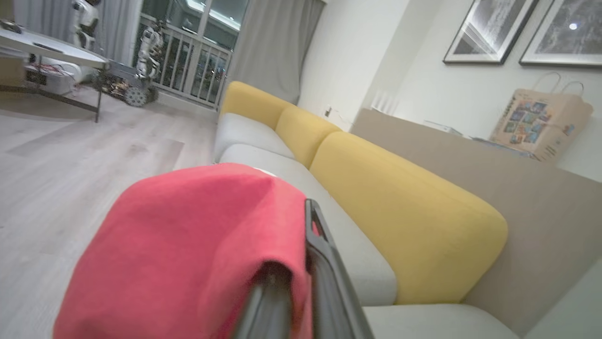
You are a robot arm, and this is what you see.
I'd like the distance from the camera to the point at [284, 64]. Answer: About 3.41 m.
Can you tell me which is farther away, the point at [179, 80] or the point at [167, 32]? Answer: It would be the point at [179, 80].
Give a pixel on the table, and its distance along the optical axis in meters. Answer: [46, 52], 1.39 m
